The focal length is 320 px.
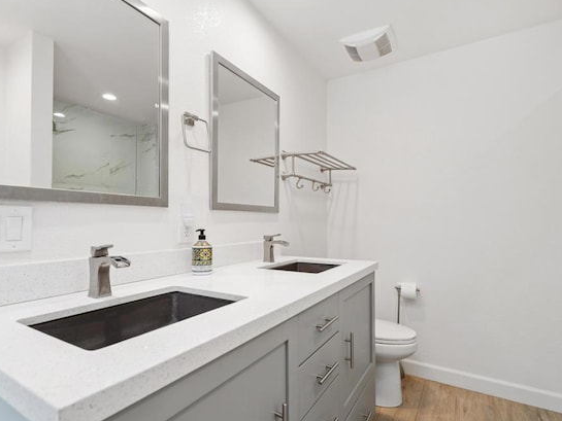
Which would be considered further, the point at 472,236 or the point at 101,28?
the point at 472,236

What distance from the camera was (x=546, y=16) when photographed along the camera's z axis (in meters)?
1.96

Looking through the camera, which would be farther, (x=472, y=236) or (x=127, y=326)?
(x=472, y=236)

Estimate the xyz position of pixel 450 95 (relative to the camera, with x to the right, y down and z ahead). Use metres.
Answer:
(1.20, -0.82, 2.31)

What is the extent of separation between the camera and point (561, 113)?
1966 millimetres

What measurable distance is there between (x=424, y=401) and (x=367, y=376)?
2.33ft

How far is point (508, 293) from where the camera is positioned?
6.82 feet

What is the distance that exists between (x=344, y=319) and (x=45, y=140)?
1.20 metres

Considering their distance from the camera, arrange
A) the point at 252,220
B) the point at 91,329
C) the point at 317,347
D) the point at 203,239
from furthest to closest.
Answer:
the point at 252,220 → the point at 203,239 → the point at 317,347 → the point at 91,329

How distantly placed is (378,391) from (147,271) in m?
1.63

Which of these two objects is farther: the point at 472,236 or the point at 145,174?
the point at 472,236

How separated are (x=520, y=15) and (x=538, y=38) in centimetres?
22

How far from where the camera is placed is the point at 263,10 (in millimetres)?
1929

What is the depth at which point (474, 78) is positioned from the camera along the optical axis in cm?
223

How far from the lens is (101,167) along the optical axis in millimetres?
1062

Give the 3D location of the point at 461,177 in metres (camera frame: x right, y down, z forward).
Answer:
(1.25, -0.23, 2.25)

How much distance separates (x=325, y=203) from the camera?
2.74 m

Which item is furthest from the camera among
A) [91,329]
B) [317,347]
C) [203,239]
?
[203,239]

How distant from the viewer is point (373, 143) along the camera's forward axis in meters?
2.58

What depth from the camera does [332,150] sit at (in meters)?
2.76

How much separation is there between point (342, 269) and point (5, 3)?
1423mm

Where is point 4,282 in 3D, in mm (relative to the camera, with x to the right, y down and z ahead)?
(-690, 181, 811)

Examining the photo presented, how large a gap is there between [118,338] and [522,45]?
2723 millimetres
